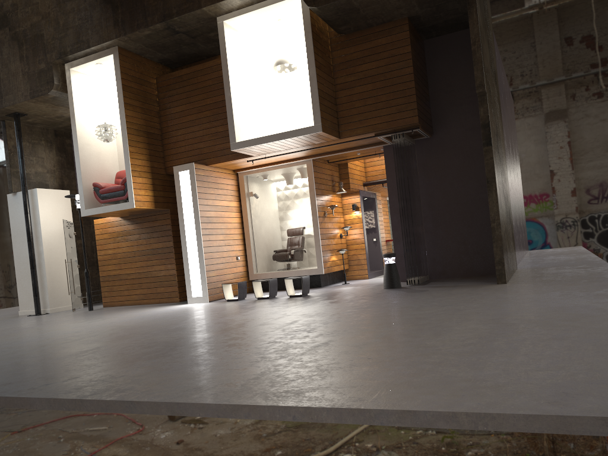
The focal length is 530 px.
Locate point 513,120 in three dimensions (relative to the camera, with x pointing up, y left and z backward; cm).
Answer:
(481, -752, -1885)

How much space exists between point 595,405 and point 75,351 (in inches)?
221

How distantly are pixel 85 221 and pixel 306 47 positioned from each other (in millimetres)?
9240

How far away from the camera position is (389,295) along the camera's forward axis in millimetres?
8957

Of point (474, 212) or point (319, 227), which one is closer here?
point (474, 212)

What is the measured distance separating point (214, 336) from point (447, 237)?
21.4 ft

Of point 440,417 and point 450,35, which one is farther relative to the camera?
point 450,35

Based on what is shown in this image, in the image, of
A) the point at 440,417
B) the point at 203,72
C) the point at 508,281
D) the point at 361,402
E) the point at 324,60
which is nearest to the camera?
the point at 440,417

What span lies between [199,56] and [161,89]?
1.20 metres

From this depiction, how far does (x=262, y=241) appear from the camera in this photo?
13.6m

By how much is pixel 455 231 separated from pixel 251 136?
4728 mm

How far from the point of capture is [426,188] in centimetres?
1129

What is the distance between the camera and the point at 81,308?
46.3 feet

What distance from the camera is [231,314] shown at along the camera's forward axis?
850 centimetres

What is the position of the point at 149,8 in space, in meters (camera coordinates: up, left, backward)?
(4.97, 3.11, -10.63)

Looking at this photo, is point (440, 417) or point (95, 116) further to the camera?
point (95, 116)

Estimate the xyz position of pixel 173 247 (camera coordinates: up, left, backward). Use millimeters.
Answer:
(166, 3087, -12458)

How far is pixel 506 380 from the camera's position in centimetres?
318

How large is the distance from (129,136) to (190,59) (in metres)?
2.62

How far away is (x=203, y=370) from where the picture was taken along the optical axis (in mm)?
4387

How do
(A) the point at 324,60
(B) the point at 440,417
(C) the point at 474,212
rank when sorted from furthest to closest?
(C) the point at 474,212
(A) the point at 324,60
(B) the point at 440,417

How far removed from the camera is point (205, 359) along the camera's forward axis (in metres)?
4.89

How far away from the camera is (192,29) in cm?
1100
